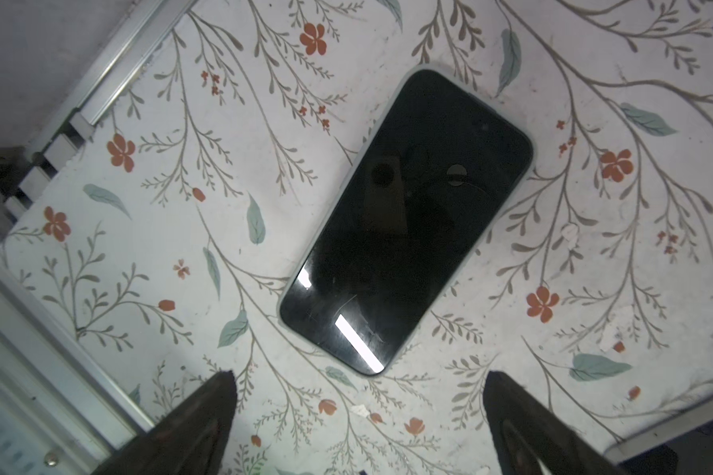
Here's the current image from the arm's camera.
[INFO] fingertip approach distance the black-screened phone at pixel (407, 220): 6.1 cm
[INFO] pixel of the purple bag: No purple bag in view
